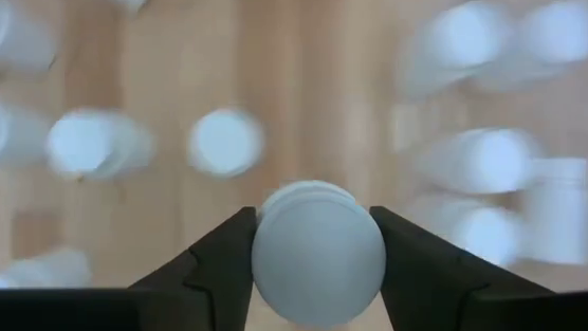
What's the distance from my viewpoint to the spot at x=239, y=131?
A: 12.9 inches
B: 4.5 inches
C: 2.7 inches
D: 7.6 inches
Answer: D
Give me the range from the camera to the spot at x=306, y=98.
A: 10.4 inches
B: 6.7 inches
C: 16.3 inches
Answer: A
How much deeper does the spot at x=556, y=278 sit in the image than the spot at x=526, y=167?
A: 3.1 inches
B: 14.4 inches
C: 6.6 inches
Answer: A
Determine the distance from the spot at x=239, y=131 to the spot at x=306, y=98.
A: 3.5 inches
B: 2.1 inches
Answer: A
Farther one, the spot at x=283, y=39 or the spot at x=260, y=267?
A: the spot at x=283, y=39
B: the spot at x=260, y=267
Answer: A
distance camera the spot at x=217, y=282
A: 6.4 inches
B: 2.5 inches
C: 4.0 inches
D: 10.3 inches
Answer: B
